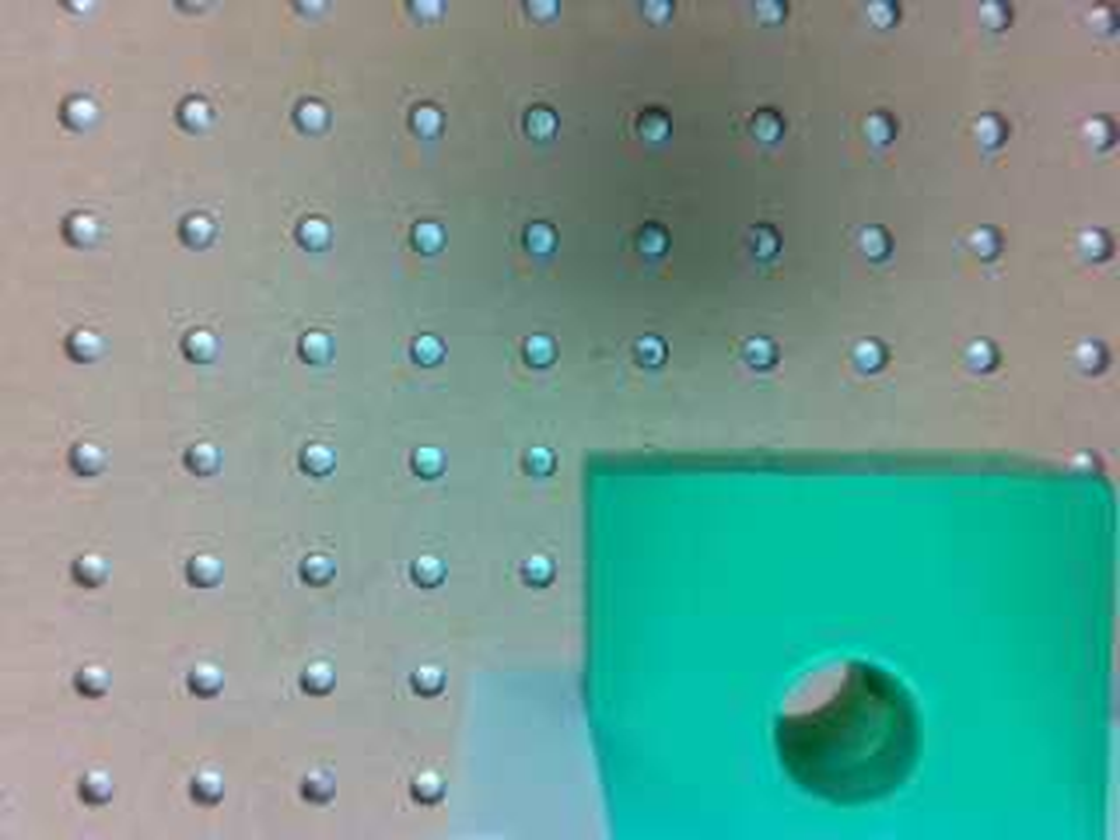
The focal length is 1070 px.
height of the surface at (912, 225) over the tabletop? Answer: 0.000 metres
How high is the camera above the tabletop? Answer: 0.244 metres
